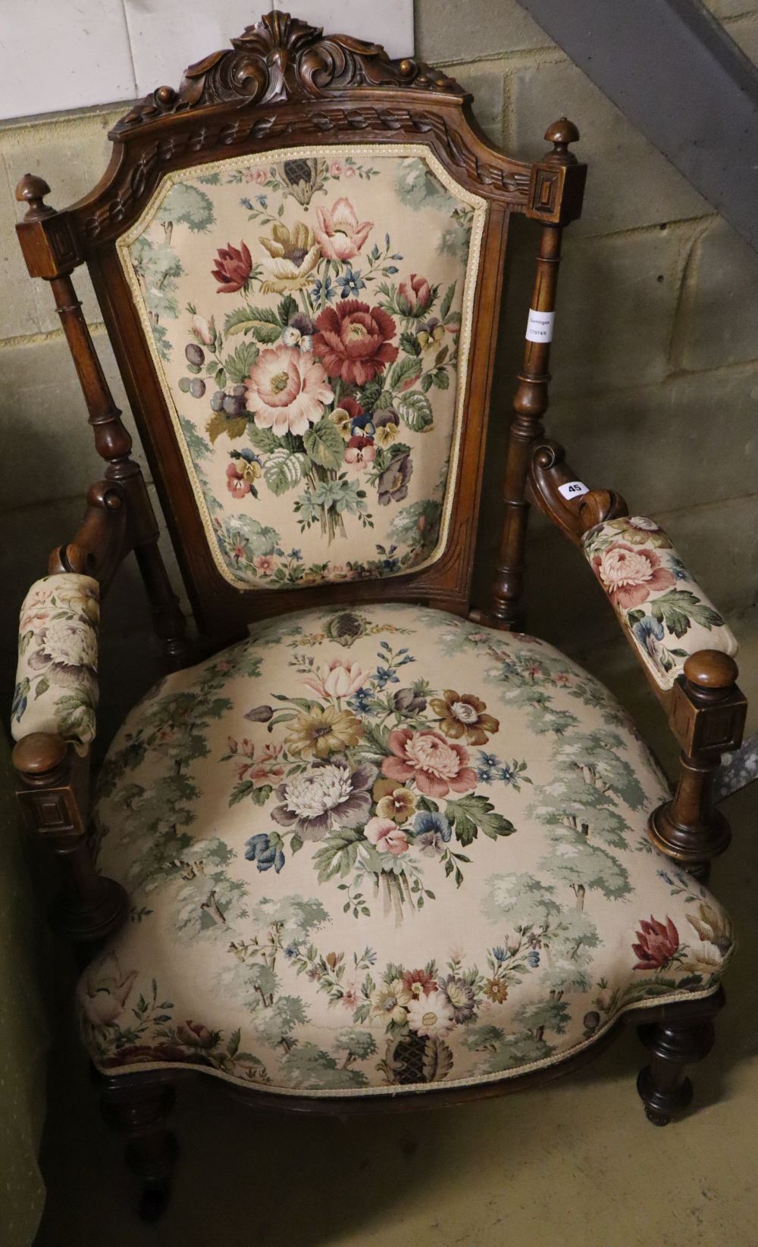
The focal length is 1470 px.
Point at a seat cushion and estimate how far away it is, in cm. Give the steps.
Location: (383, 864)
Edge pixels: (104, 870), (692, 879)
Apparent size = √((692 − 104)² + (879 − 870)²) = 588 px
Actual size ≈ 54.6 cm
Distance = focal length × actual size / apparent size = 1470 × 54.6 / 588 = 136.5 cm
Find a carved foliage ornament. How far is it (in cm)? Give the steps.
Location: (284, 70)
Edge pixels: (123, 117), (456, 82)
Apparent size = √((456 − 123)² + (117 − 82)²) = 335 px
Actual size ≈ 33.1 cm
Distance = focal length × actual size / apparent size = 1470 × 33.1 / 335 = 145.2 cm
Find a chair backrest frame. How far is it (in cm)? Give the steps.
Location: (274, 117)
Edge pixels: (288, 606), (303, 23)
Apparent size = √((303 − 288)² + (606 − 23)²) = 583 px
Actual size ≈ 58.3 cm
Distance = focal length × actual size / apparent size = 1470 × 58.3 / 583 = 147.0 cm
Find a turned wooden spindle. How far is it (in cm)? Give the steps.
Location: (527, 405)
Edge pixels: (502, 626), (565, 121)
Apparent size = √((565 − 502)² + (626 − 121)²) = 509 px
Actual size ≈ 56.0 cm
Distance = focal length × actual size / apparent size = 1470 × 56.0 / 509 = 161.7 cm
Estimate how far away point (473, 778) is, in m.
1.413
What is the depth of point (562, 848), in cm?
136.6
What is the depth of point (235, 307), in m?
1.488
